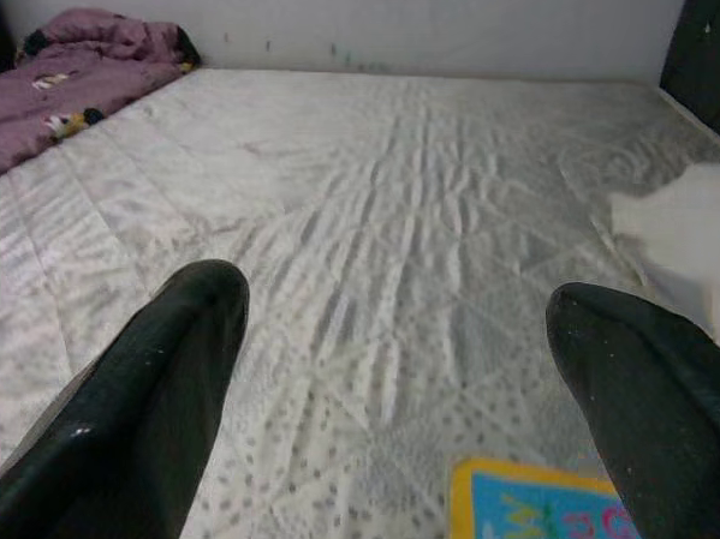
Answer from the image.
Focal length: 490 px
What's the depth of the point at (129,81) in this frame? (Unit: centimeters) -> 121.3
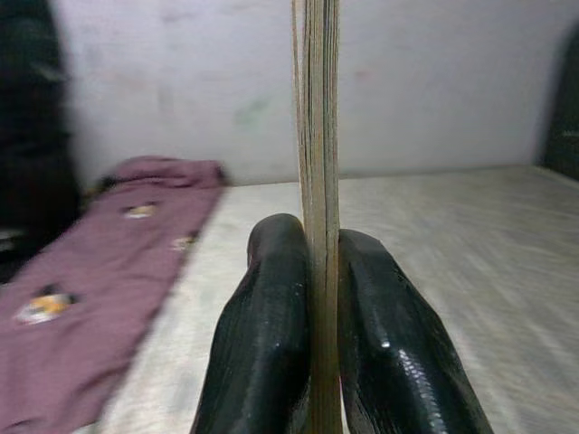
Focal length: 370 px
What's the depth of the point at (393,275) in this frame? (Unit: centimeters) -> 7.1
